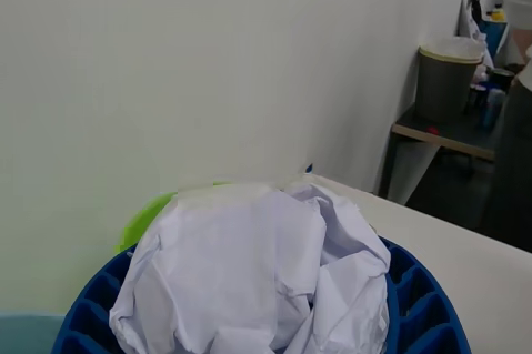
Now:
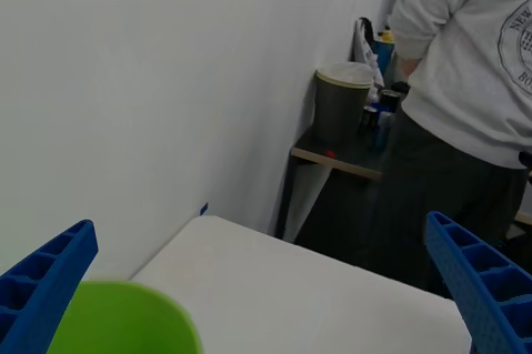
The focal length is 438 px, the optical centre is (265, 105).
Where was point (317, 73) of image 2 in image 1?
[420, 50]
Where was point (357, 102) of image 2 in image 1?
[464, 78]
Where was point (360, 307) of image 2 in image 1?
[469, 265]
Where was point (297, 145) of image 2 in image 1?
[398, 123]
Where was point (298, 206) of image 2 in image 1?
[398, 188]
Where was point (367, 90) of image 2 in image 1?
[474, 66]
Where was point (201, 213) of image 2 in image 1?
[307, 171]
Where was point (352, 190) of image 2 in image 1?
[456, 179]
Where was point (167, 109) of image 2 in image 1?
[279, 63]
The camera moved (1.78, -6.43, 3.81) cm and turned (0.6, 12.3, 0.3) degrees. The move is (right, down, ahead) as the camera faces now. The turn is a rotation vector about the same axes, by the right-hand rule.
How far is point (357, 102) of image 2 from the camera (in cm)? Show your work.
Same point in image 1: (464, 78)
Lens distortion: small
Without the rotation = (464, 78) rotated by (-0.6, -12.3, -0.3) degrees = (359, 84)
Disparity in y = 84 - 102 = -18 px
Pixels from centre = 84 - 105 = -21 px
Depth = (focal length * move down - pixels from centre * move ahead) / disparity = (438 * (-6.43) - (-21) * 3.81) / (-18) = (-2816.34 - (-80.01)) / (-18) = -2736.33 / (-18) = 152.0 cm
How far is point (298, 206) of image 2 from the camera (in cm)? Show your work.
Same point in image 1: (398, 188)
Lens distortion: small
Without the rotation = (398, 188) rotated by (-0.6, -12.3, -0.3) degrees = (301, 189)
Disparity in y = 189 - 206 = -17 px
Pixels from centre = 189 - 105 = 84 px
Depth = (focal length * move down - pixels from centre * move ahead) / disparity = (438 * (-6.43) - 84 * 3.81) / (-17) = (-2816.34 - 320.04) / (-17) = -3136.38 / (-17) = 184.5 cm
